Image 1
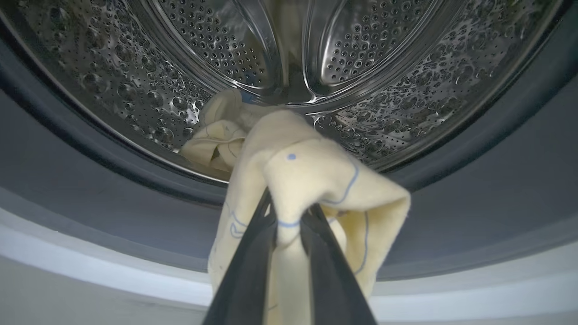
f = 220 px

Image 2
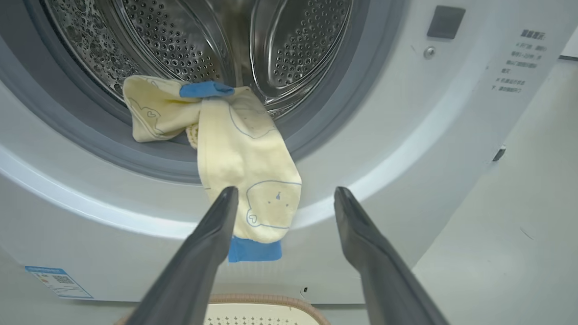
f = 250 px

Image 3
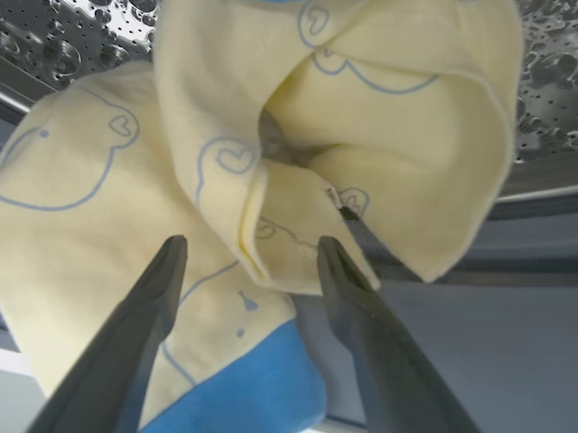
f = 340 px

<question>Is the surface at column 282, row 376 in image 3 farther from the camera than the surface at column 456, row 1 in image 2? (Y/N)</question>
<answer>N</answer>
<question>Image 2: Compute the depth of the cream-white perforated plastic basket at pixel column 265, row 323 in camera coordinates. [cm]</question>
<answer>34.7</answer>
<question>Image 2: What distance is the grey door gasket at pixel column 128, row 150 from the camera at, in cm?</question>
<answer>24.0</answer>
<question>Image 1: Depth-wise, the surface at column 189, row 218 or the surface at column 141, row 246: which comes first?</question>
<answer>surface at column 141, row 246</answer>
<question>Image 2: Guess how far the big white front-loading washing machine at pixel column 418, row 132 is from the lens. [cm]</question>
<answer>22.8</answer>
